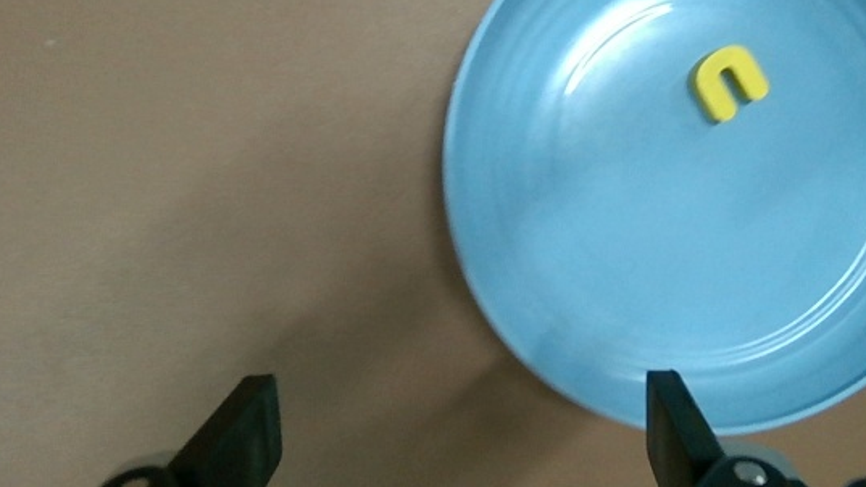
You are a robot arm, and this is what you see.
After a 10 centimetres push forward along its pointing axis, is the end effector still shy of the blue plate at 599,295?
Nope
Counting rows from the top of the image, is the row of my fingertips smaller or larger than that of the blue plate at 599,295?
Larger
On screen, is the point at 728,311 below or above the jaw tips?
Above
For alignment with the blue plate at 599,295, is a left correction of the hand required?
Nope
